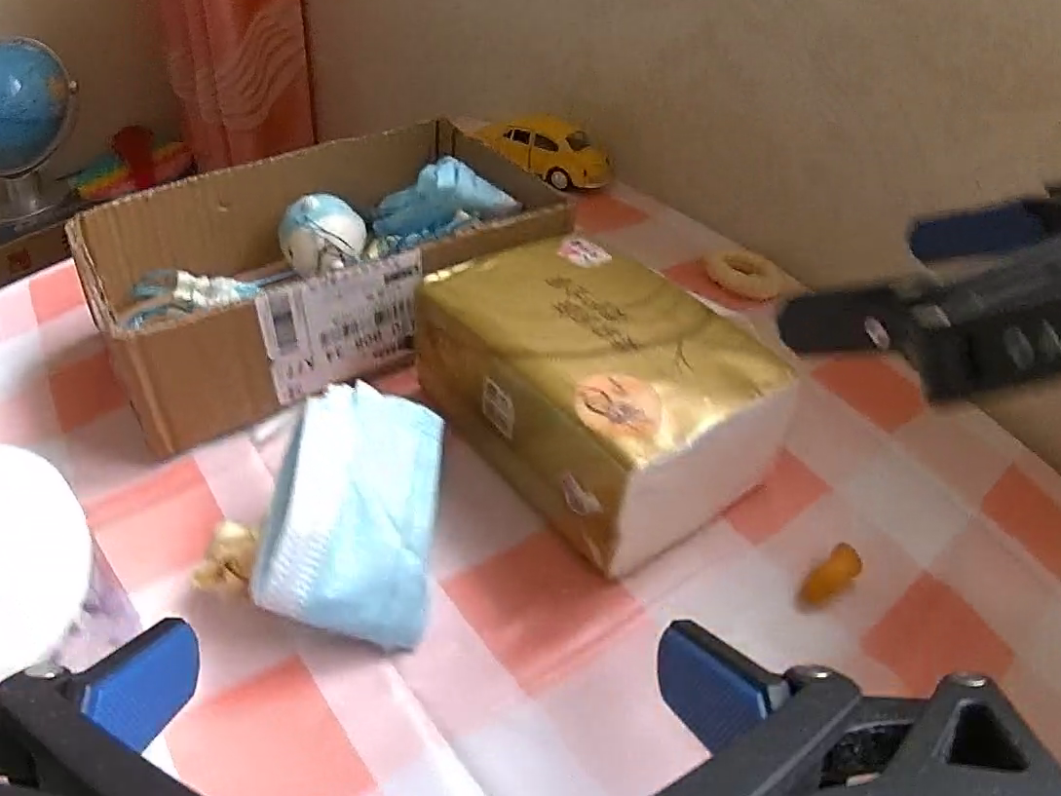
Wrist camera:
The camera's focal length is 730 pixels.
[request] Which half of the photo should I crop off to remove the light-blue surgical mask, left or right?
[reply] left
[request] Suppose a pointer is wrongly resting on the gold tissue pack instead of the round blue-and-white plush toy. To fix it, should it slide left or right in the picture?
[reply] left
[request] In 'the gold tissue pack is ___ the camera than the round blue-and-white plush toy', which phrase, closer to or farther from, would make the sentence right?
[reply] closer to
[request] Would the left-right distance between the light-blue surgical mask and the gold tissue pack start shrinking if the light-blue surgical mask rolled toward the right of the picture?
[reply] yes
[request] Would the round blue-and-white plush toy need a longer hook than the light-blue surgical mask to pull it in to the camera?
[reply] yes
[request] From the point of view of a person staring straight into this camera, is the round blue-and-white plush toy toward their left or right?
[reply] right
